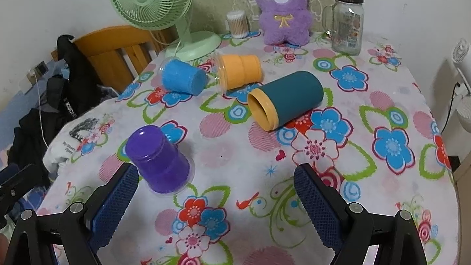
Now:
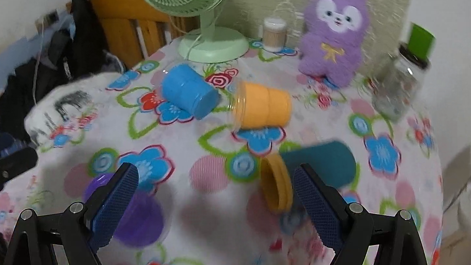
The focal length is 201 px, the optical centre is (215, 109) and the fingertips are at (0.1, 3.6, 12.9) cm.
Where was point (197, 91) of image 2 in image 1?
[190, 74]
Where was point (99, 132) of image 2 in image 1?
[120, 129]
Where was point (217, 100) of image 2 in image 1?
[206, 80]
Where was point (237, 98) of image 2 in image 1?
[219, 68]
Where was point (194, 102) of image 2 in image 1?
[189, 82]
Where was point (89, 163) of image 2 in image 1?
[118, 153]
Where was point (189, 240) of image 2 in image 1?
[212, 172]
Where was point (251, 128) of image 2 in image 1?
[236, 88]
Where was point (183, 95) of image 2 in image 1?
[180, 80]
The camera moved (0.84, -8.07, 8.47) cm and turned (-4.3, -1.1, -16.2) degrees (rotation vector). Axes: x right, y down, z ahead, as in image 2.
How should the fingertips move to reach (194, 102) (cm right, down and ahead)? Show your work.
Match in image 1: (189, 82)
Lens distortion: small
Corrected for the turn = (189, 82) rotated by (4.3, 1.1, 16.2) degrees = (203, 61)
Disparity in y = 61 − 102 = -41 px
Pixels from centre = 61 − 109 = -48 px
Depth = (focal length × move down − pixels from centre × move ahead) ÷ disparity = (201 × (-8.07) − (-48) × 8.47) ÷ (-41) = (-1622.07 − (-406.56)) ÷ (-41) = -1215.51 ÷ (-41) = 29.6 cm
Right of the camera = (x − centre x) × depth ÷ focal length = (194 − 215) × 29.6 ÷ 201 = -3.1 cm
Down from the camera = (y − centre y) × depth ÷ focal length = (102 − 109) × 29.6 ÷ 201 = -1.0 cm
From the fingertips = (right, down, depth) − fingertips = (-3.1, -1.0, 29.6) − (0.1, 3.6, 12.9) = (-3.2, -4.6, 16.7) cm
Between the fingers? no
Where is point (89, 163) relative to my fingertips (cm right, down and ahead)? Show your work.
Match in image 1: (118, 153)
Lens distortion: too large to triangulate
Estimated depth ≈ 25.6 cm
Right of the camera ≈ -19.2 cm
Down from the camera ≈ 8.3 cm
From the fingertips = (right, down, depth) − fingertips = (-19.2, 8.3, 25.6) − (0.1, 3.6, 12.9) = (-19.3, 4.7, 12.7) cm
Between the fingers? no
